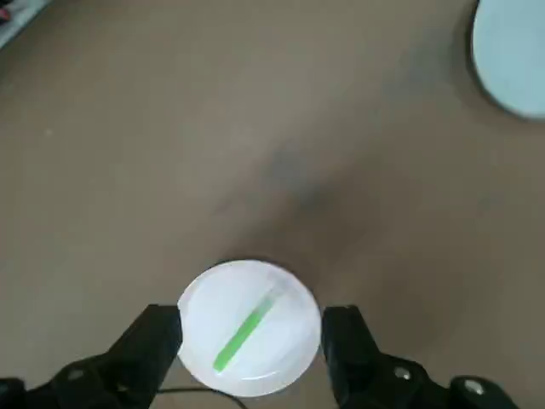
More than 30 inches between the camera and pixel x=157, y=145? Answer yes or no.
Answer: No
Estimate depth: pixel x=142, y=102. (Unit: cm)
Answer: 39 centimetres
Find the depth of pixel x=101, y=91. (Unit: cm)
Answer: 38 centimetres
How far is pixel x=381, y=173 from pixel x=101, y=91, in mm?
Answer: 348 millimetres
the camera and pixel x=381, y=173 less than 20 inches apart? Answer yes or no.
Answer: Yes
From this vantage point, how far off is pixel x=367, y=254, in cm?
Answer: 42 centimetres
